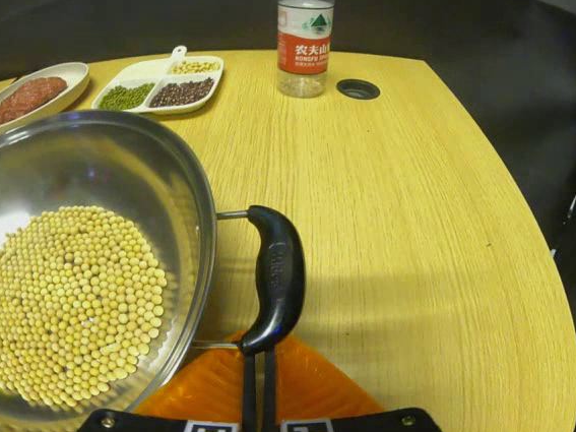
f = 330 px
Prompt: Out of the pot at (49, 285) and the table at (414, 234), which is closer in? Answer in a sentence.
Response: Of the pot at (49, 285) and the table at (414, 234), nearest the camera position is the pot.

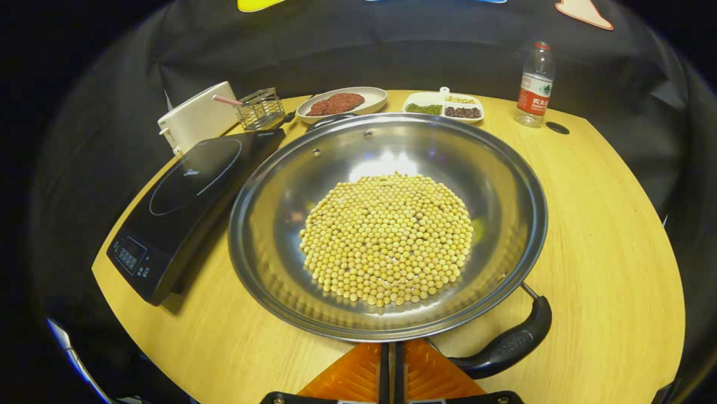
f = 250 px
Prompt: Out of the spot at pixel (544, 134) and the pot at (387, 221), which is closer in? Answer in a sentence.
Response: Of the spot at pixel (544, 134) and the pot at (387, 221), nearest the camera position is the pot at (387, 221).

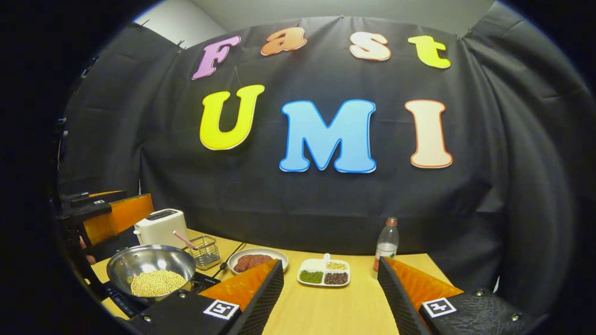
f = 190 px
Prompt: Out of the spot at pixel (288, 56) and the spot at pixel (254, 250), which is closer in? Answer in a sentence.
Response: Of the spot at pixel (288, 56) and the spot at pixel (254, 250), nearest the camera position is the spot at pixel (254, 250).

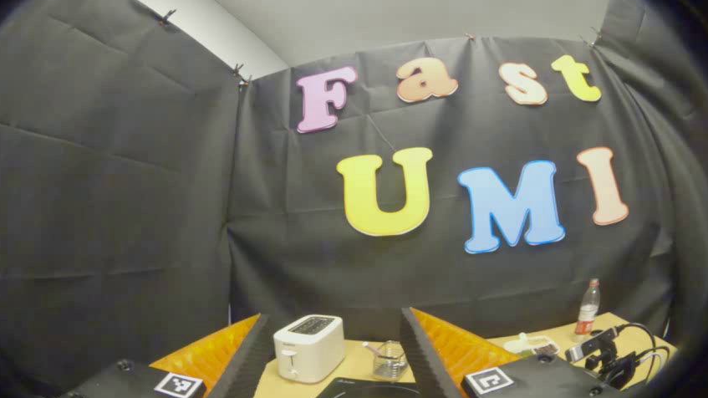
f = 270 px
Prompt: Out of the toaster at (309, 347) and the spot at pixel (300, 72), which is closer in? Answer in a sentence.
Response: Of the toaster at (309, 347) and the spot at pixel (300, 72), nearest the camera position is the toaster at (309, 347).

